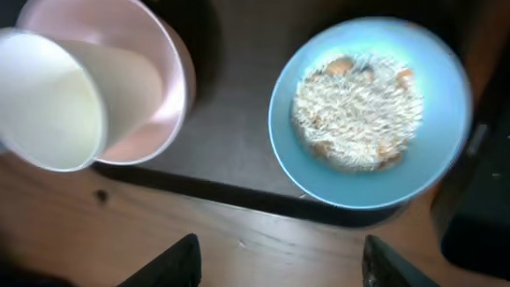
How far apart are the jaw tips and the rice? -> 0.150 metres.
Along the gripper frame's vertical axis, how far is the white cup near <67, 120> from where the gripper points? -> 0.020 metres up.
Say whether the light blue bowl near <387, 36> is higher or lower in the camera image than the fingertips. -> Higher.
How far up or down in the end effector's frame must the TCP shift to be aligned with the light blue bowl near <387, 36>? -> 0.065 metres up.
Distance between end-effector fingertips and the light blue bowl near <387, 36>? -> 0.145 metres.
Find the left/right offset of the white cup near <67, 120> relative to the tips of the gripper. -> 0.125 metres to the left.
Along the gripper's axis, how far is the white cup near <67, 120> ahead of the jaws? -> 0.088 metres.
